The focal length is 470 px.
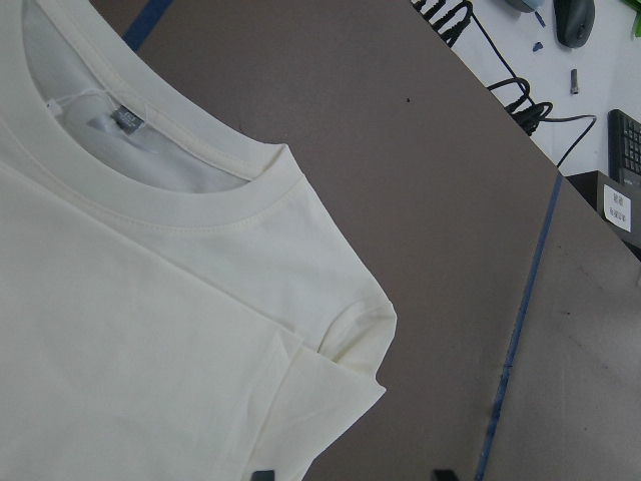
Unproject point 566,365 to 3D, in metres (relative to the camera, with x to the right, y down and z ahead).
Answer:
(0.255, 0.127, 0.484)

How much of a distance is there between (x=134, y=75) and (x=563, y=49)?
708mm

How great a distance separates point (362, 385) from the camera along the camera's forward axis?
0.312 metres

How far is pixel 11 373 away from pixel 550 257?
47.1 cm

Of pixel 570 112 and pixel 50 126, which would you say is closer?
pixel 50 126

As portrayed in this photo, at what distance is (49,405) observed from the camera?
0.226 m

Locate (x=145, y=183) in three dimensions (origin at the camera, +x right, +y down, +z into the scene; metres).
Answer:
(-0.099, -0.034, 0.263)

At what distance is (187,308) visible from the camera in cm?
27.0

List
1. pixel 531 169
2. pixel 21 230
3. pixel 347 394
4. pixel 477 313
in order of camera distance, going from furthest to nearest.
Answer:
pixel 531 169
pixel 477 313
pixel 347 394
pixel 21 230

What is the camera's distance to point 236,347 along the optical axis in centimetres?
28.4

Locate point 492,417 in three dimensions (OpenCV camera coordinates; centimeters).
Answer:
(15.2, 15.4, 41.2)

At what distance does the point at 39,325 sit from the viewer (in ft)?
0.749

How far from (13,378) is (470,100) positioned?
15.99 inches

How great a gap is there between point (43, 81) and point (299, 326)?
20.2cm

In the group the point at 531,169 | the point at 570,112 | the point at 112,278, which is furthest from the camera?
the point at 570,112

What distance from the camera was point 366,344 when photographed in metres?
0.332

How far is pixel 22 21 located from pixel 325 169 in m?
0.193

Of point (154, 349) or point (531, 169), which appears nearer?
point (154, 349)

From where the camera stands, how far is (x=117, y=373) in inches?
9.66

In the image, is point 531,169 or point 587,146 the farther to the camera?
point 587,146

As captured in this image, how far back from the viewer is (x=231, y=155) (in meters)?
0.294

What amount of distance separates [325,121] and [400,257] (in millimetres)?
119

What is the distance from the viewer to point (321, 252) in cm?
32.6
